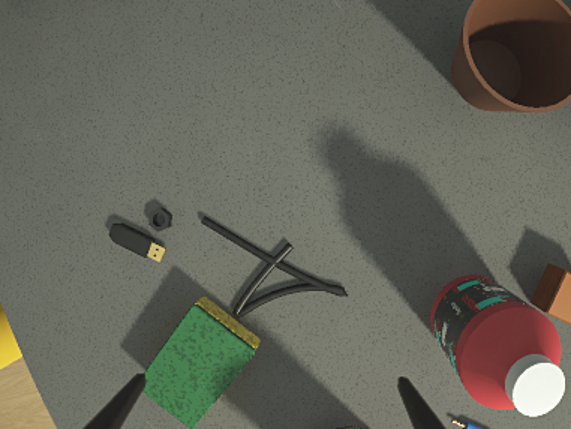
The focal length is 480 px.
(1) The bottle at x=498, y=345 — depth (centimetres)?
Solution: Roughly 23.2cm.
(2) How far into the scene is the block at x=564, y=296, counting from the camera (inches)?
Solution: 11.9in or so.
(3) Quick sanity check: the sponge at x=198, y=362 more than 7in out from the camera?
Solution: Yes.
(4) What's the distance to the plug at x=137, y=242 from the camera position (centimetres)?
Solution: Its depth is about 35.9cm.
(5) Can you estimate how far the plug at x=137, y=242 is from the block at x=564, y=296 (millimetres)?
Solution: I get 325mm.
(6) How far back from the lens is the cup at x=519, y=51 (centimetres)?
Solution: It's roughly 31.4cm from the lens.
